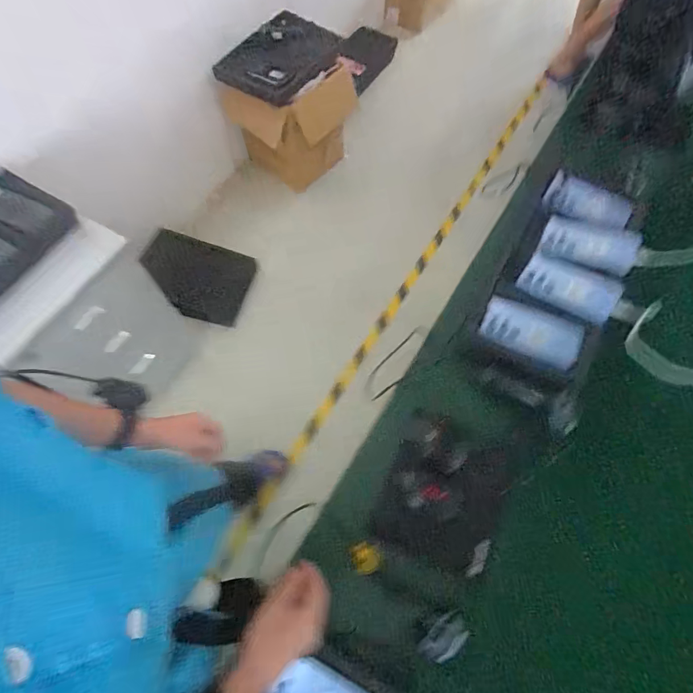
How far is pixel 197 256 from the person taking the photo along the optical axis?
156.8 cm

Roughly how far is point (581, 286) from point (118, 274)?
3.399ft

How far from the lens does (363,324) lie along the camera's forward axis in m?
1.66

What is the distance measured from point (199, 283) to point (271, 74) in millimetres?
735

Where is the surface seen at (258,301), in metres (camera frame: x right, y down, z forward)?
(-0.331, -0.165, 1.606)

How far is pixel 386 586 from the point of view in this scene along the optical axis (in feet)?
1.92

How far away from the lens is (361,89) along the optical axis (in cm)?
198.2

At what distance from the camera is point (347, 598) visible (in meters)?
0.58

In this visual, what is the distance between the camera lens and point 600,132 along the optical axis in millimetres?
991

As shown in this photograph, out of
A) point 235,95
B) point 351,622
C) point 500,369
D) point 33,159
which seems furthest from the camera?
point 235,95

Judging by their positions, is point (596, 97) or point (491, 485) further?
point (596, 97)

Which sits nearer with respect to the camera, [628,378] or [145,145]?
[628,378]

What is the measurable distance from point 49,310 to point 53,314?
0.042 ft

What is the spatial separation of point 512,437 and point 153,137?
1.17 meters

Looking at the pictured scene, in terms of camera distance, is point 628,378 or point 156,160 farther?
point 156,160

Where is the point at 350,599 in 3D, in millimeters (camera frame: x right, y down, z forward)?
(7, 373, 581)

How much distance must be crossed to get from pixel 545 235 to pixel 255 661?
0.83m

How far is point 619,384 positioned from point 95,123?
120.1 centimetres

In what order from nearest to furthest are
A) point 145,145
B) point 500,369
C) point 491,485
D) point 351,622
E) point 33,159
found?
point 351,622 < point 491,485 < point 500,369 < point 33,159 < point 145,145

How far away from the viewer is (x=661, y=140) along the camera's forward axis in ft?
3.28

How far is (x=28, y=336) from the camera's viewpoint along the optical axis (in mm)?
975

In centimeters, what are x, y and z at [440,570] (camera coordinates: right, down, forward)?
(14.0, 33.3, 58.5)

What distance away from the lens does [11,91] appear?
79.5 centimetres
